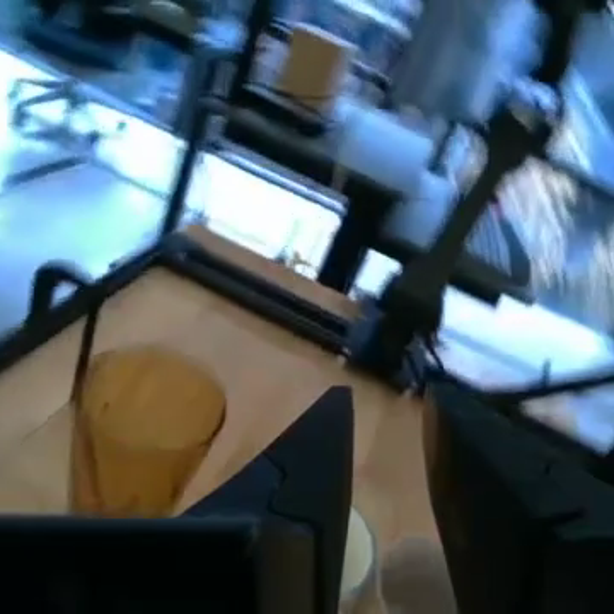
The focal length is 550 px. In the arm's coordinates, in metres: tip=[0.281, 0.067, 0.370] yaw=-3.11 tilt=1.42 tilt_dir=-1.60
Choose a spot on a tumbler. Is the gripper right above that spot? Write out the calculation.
Tumbler: pixel (144, 425)
Where the gripper would land: below the picture
Offset right in the picture: about -0.055 m
Offset up in the picture: about 0.190 m
Picture right, in the arm's axes = (cos(yaw), sin(yaw)) = (cos(-3.11), sin(-3.11)) = (-1.000, -0.032)
Picture up, in the arm's axes = (-sin(yaw), cos(yaw)) = (0.032, -1.000)
Move = offset right * picture right + offset up * picture up = -0.055 * (-1.000, -0.032) + 0.190 * (0.032, -1.000) = (0.061, -0.188) m
Target = tip + move = (0.281, 0.067) + (0.061, -0.188) = (0.342, -0.121) m
Distance to move = sqrt(0.061^2 + (-0.188)^2) = 0.198 m
Lined up (within 0.02 m)? 0.198 >= 0.02, so no
